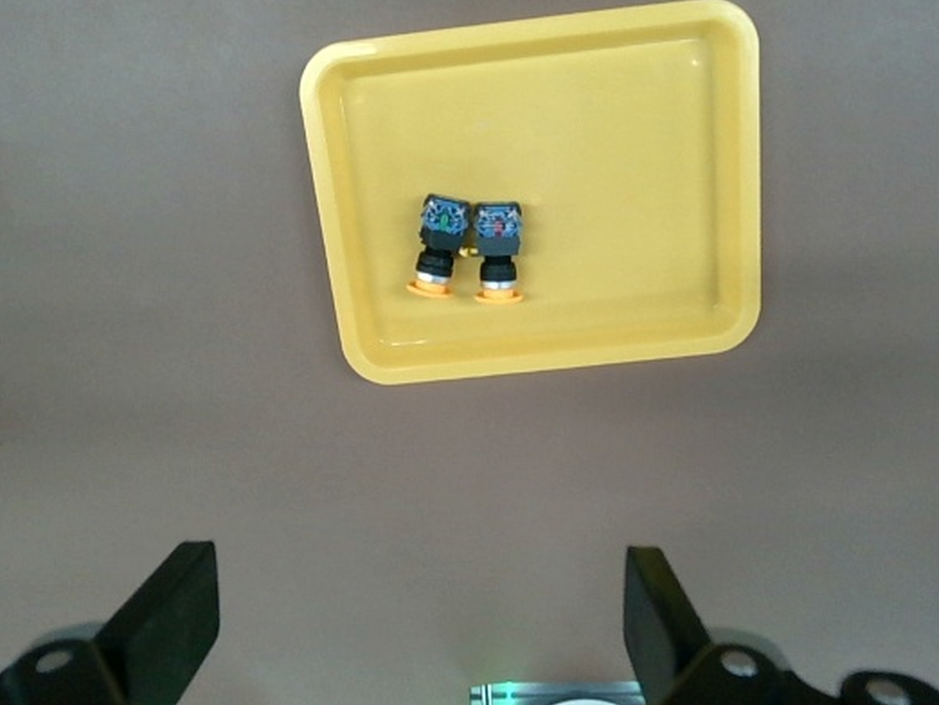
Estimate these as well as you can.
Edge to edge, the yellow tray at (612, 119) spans 0.334 metres.
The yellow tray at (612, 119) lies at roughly 0.537 metres from the camera.
